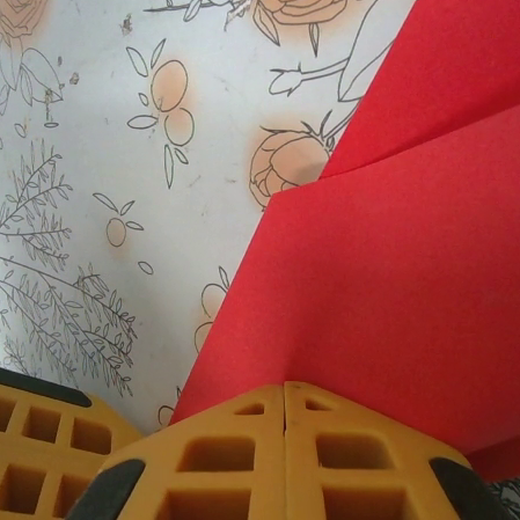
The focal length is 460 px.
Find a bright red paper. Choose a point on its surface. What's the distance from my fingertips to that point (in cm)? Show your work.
Where the fingertips would meet: pixel (286, 407), depth ≈ 9.4 cm
Bright red paper: pixel (459, 283), depth ≈ 6.6 cm
Forward = object depth − fingertip depth = 6.6 − 9.4 = -2.8 cm
Right of the fingertips ≈ 2.5 cm
Down from the fingertips ≈ -2.8 cm
Straight-line distance = √(forward² + right² + down²) = √((-2.8)² + 2.5² + (-2.8)²) = 4.7 cm
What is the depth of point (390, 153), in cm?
7.4
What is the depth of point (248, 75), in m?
0.09
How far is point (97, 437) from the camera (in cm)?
11.7
